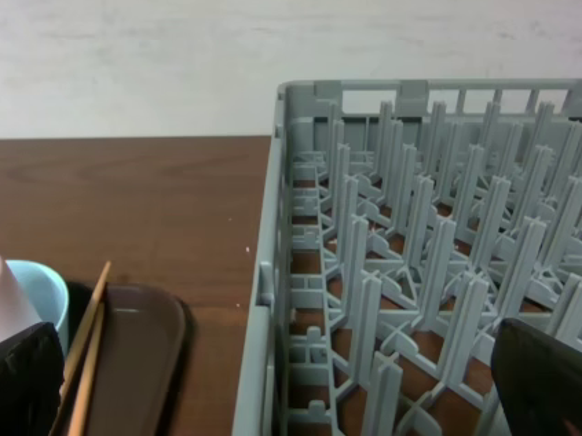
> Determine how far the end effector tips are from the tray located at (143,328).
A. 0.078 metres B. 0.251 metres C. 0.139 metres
B. 0.251 metres
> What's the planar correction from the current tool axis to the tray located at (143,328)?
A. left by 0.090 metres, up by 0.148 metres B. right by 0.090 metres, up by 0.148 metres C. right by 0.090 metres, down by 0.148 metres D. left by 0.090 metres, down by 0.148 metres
D. left by 0.090 metres, down by 0.148 metres
